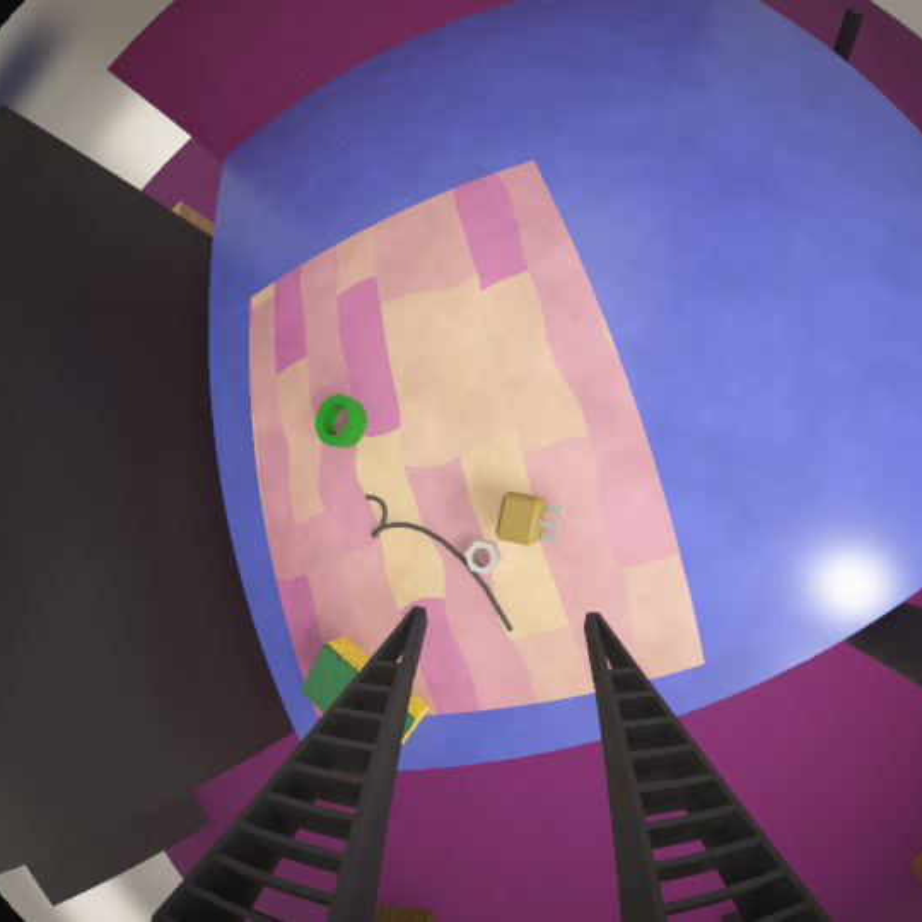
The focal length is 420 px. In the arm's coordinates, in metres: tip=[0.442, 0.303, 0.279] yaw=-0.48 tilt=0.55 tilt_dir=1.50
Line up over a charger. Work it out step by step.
Charger: pixel (526, 519)
Where the gripper would land: (572, 547)
Error right in the image ≈ -0.031 m
Error up in the image ≈ 0.022 m
Image right, in the arm's axes = (cos(yaw), sin(yaw)) = (cos(-0.48), sin(-0.48)) = (0.887, -0.462)
Image up, in the arm's axes = (-sin(yaw), cos(yaw)) = (0.462, 0.887)
Move = error right × image right + error up × image up = -0.031 × (0.887, -0.462) + 0.022 × (0.462, 0.887) = (-0.017, 0.034) m
New position = tip + move = (0.442, 0.303) + (-0.017, 0.034) = (0.425, 0.337) m
Distance to move = √((-0.017)² + 0.034²) = 0.038 m
Lined up before the move (within 0.02 m)? 0.038 ≥ 0.02, so no
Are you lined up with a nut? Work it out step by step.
Nut: pixel (473, 557)
Where the gripper would land: (572, 547)
Error right in the image ≈ -0.082 m
Error up in the image ≈ -0.012 m
Image right, in the arm's axes = (cos(yaw), sin(yaw)) = (cos(-0.48), sin(-0.48)) = (0.887, -0.462)
Image up, in the arm's axes = (-sin(yaw), cos(yaw)) = (0.462, 0.887)
Move = error right × image right + error up × image up = -0.082 × (0.887, -0.462) + (-0.012) × (0.462, 0.887) = (-0.078, 0.027) m
New position = tip + move = (0.442, 0.303) + (-0.078, 0.027) = (0.364, 0.330) m
Distance to move = √((-0.078)² + 0.027²) = 0.083 m
Lined up (within 0.02 m)? 0.083 ≥ 0.02, so no
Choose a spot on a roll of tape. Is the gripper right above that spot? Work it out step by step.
Roll of tape: pixel (330, 417)
Where the gripper would land: (572, 547)
Error right in the image ≈ -0.241 m
Error up in the image ≈ 0.112 m
Image right, in the arm's axes = (cos(yaw), sin(yaw)) = (cos(-0.48), sin(-0.48)) = (0.887, -0.462)
Image up, in the arm's axes = (-sin(yaw), cos(yaw)) = (0.462, 0.887)
Move = error right × image right + error up × image up = -0.241 × (0.887, -0.462) + 0.112 × (0.462, 0.887) = (-0.162, 0.211) m
New position = tip + move = (0.442, 0.303) + (-0.162, 0.211) = (0.280, 0.514) m
Distance to move = √((-0.162)² + 0.211²) = 0.266 m
Lined up (within 0.02 m)? 0.266 ≥ 0.02, so no
